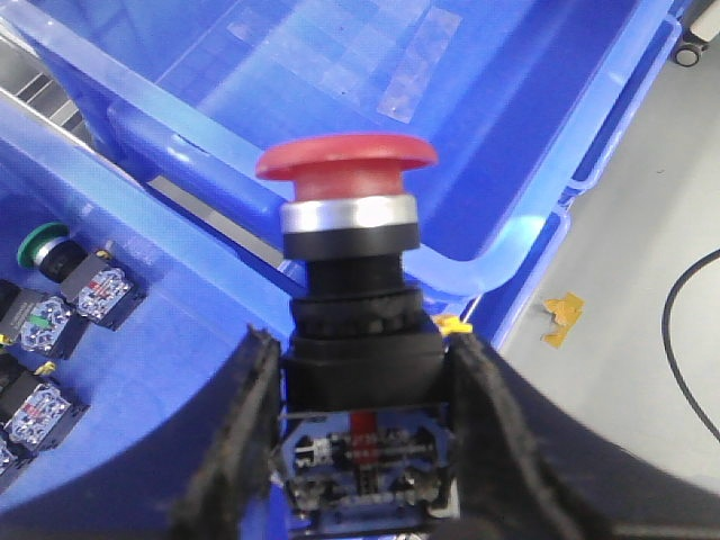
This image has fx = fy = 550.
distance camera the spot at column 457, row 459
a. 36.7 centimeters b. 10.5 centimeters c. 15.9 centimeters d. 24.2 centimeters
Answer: b.
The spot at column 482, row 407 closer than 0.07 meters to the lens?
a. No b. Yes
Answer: a.
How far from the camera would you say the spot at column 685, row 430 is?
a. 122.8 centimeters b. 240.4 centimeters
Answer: a.
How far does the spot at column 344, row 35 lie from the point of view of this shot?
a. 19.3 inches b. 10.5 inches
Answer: a.
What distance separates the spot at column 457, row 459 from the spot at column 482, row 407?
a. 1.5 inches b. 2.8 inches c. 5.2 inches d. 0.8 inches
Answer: d.
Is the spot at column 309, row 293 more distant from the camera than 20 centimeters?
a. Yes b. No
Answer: b.
